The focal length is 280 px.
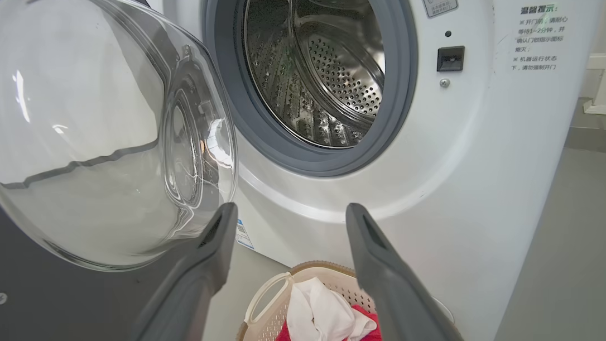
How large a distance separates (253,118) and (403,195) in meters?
0.302

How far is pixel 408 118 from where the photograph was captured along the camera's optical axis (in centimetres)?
32.9

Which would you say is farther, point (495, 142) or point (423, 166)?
point (423, 166)

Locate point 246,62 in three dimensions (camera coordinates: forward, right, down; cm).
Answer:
(51.4, -10.8, -20.7)

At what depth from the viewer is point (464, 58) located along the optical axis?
264 mm

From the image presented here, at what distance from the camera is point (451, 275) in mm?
393

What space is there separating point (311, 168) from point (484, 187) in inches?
9.54

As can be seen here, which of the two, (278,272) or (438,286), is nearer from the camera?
(438,286)

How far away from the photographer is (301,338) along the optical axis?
0.412 meters

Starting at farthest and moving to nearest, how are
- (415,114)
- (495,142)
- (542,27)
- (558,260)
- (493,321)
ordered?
(558,260) > (493,321) > (415,114) > (495,142) > (542,27)

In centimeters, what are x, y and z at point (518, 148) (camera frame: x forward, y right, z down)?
(26.4, 20.1, -2.1)

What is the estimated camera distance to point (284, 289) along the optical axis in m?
0.489

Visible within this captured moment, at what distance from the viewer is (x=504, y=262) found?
1.102 feet

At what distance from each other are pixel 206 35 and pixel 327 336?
508mm

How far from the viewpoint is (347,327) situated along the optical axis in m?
0.427

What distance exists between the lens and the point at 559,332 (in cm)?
47.7

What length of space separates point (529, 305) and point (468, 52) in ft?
1.705

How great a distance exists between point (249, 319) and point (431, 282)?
288 millimetres

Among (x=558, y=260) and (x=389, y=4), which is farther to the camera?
(x=558, y=260)

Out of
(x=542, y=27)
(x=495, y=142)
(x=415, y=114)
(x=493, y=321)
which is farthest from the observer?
(x=493, y=321)

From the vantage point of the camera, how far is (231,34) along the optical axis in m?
0.455

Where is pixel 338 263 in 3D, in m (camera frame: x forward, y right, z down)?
(0.536, 0.069, 0.180)

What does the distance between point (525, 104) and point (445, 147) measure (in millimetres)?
85
